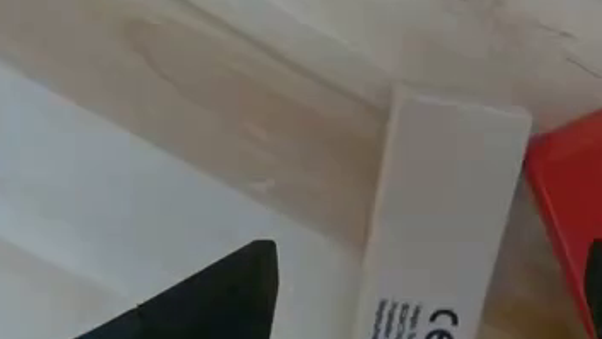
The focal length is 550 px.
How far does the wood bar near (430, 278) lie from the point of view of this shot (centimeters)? approximately 12.6 cm
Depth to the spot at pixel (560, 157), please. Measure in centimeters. approximately 11.3 cm
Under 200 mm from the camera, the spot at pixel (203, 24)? yep
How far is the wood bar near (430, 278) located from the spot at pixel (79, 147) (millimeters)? approximately 91 mm
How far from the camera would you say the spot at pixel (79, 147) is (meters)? approximately 0.144 m
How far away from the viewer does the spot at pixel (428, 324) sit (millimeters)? approximately 129 mm
